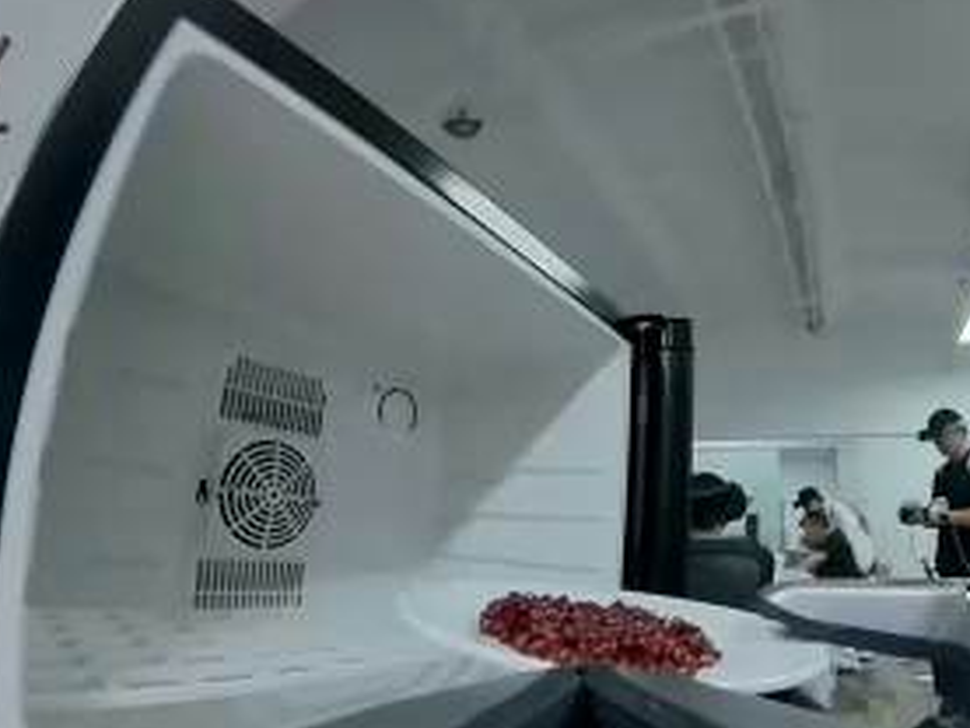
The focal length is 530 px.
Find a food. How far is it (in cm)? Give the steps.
Location: (600, 635)
Endpoints: (480, 619), (720, 651)
Size in pixels = √((720 − 480)² + (651 − 619)²) = 242 px
Actual size ≈ 8.2 cm
Distance = focal length × actual size ÷ size in pixels = 530 × 8.2 ÷ 242 = 18.0 cm
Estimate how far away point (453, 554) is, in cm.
47.5
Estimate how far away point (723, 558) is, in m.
1.330
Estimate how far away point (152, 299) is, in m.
0.291
